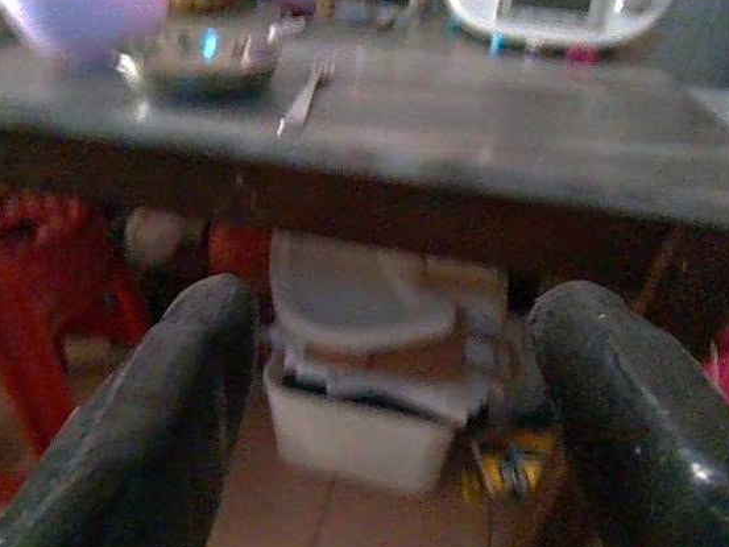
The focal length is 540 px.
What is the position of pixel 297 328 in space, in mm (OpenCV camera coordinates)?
(-106, 87, 845)

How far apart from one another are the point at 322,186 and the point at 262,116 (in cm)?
7.3

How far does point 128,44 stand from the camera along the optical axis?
1.476ft

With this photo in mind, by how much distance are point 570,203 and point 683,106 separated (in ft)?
0.842

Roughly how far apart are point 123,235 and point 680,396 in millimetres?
1080

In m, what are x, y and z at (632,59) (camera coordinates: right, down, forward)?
(0.328, -0.262, 0.652)

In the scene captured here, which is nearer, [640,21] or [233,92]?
[233,92]

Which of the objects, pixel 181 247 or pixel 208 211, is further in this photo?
pixel 181 247

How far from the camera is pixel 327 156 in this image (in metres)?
0.353

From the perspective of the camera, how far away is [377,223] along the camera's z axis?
39.4cm

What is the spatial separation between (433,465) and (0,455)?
2.465 feet

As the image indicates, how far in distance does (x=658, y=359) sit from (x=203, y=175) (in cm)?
36.7

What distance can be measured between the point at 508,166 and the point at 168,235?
2.784ft

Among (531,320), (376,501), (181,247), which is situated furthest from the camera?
(181,247)

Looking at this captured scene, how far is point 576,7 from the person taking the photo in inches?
24.50

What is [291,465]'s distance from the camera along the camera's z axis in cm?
95.5

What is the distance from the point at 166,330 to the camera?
3.02 inches

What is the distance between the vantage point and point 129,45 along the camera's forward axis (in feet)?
1.475

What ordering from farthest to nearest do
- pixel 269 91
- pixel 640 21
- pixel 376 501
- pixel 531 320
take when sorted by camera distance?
pixel 376 501
pixel 640 21
pixel 269 91
pixel 531 320

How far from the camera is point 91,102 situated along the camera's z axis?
15.79 inches

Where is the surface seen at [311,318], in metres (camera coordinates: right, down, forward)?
(-0.083, 0.071, 0.849)

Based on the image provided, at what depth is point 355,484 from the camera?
93.5cm

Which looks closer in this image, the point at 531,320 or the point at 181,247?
the point at 531,320
